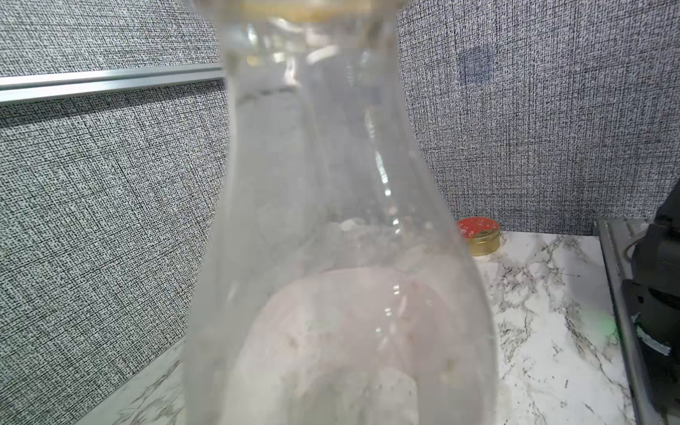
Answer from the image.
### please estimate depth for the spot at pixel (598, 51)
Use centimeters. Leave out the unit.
44.8

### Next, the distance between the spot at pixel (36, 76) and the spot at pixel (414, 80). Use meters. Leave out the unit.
0.660

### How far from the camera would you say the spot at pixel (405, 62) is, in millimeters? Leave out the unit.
634

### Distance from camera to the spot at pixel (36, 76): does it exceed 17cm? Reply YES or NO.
YES

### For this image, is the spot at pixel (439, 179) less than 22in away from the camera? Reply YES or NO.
NO

